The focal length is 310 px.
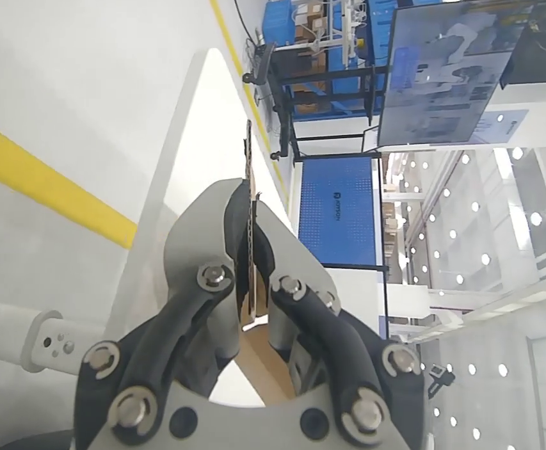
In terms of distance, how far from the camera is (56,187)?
0.758 m

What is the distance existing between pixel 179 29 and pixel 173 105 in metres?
0.384

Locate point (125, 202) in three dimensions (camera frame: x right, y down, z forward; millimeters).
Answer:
(-509, -76, 1022)

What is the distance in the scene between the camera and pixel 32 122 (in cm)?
68.7

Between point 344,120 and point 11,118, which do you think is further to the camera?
point 344,120

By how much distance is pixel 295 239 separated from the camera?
0.365ft

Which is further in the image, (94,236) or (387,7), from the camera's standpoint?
(387,7)

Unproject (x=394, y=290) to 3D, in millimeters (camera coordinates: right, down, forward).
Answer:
(2076, 1112, 5413)

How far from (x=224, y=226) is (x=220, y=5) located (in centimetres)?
220.0

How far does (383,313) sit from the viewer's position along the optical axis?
3479mm

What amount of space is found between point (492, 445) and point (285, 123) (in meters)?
6.655

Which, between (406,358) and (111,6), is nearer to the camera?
(406,358)

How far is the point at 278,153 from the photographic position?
3.076 metres

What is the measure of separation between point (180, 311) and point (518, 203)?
6272mm

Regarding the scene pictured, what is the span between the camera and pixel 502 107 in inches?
123.61

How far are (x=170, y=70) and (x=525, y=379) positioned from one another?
21.454 feet

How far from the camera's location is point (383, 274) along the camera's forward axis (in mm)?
3588

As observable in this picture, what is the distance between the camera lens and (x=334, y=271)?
146.24 inches

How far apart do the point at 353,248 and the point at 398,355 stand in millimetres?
3810

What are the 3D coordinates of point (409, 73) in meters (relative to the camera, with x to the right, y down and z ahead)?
(1.024, -1.134, 2.264)

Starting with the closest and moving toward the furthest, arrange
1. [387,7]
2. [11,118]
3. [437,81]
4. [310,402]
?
[310,402]
[11,118]
[437,81]
[387,7]

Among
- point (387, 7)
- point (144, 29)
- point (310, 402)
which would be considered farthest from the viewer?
point (387, 7)

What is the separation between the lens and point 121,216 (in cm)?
100.1
